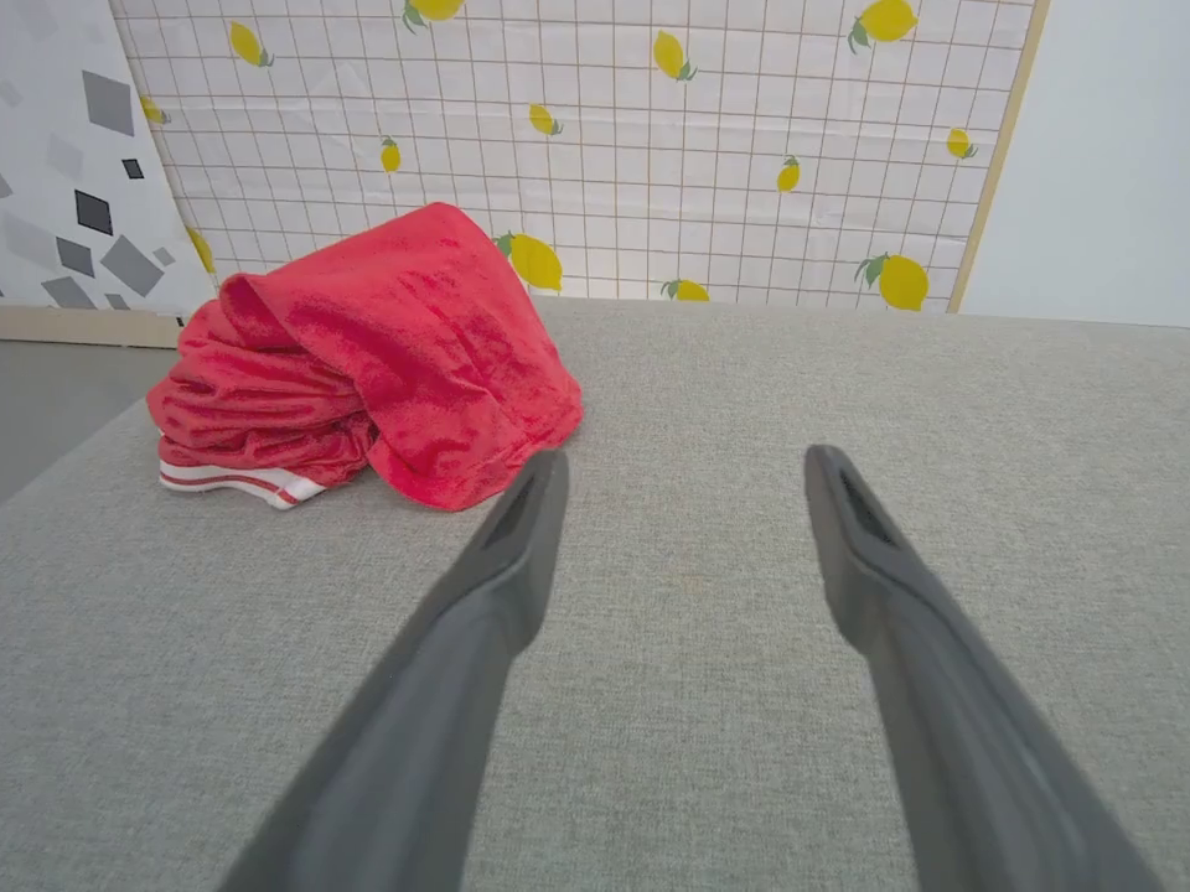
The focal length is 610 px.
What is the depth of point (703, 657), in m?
0.207
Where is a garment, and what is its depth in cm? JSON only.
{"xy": [367, 354], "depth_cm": 23.9}
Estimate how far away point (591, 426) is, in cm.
30.7
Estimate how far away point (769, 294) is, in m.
0.968
